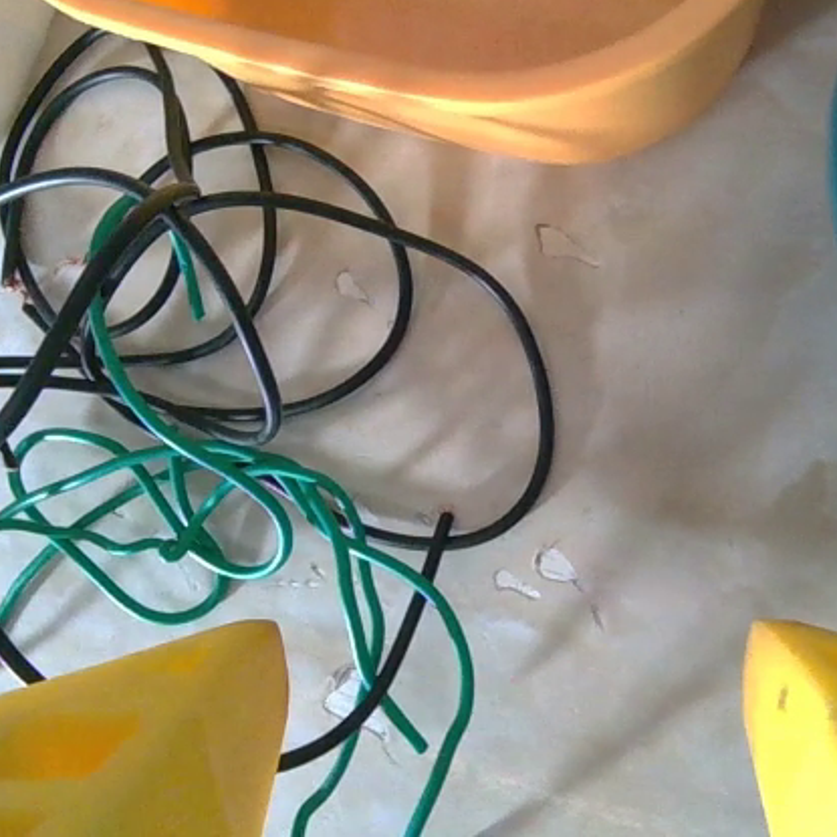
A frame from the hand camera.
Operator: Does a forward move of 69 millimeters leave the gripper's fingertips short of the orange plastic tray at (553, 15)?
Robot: Yes
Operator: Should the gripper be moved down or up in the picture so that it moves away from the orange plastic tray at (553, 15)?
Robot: Down
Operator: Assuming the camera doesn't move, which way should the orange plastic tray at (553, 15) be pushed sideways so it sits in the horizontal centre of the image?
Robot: Left
